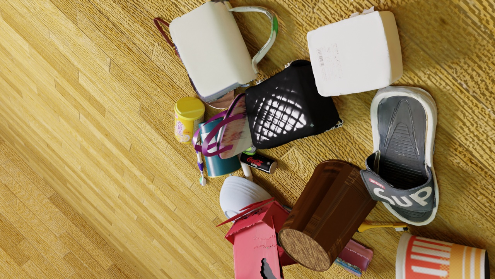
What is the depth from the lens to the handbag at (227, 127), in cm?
65.9
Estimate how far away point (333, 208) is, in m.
0.579
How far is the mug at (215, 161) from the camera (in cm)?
79.3
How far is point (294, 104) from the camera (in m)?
0.549
